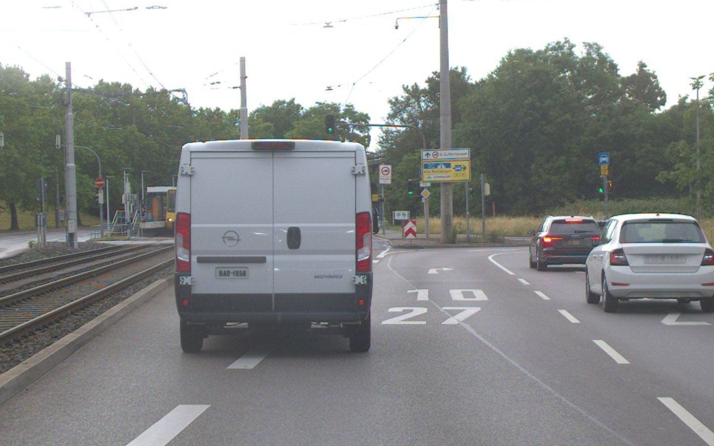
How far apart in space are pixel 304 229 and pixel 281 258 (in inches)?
14.3

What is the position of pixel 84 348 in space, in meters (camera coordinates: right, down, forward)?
(-2.72, 1.25, 16.93)

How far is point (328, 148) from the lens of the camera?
1664 cm

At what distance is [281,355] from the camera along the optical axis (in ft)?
53.9

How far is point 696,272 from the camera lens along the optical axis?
24.0 metres

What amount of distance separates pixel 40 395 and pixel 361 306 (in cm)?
446

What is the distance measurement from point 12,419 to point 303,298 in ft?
18.2

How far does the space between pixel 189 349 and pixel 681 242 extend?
31.2 ft

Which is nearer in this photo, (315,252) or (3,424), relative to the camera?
(3,424)

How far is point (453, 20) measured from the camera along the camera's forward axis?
260 ft

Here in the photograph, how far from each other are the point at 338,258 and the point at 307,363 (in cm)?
144

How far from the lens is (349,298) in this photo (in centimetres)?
1661

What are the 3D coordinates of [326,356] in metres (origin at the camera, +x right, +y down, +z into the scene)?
(-0.29, 1.27, 16.40)

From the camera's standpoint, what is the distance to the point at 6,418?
11768 mm

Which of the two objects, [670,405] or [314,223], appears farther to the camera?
[314,223]

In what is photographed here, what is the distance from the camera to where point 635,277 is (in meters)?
24.2

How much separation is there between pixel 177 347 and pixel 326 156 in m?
2.49

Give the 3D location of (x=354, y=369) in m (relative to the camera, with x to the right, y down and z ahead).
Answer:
(-0.02, 1.28, 15.02)

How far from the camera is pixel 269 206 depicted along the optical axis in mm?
16608

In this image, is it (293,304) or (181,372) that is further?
(293,304)

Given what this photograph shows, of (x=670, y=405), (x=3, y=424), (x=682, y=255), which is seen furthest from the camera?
(x=682, y=255)

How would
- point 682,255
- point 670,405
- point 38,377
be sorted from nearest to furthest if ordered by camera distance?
point 670,405
point 38,377
point 682,255

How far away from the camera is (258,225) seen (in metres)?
16.6
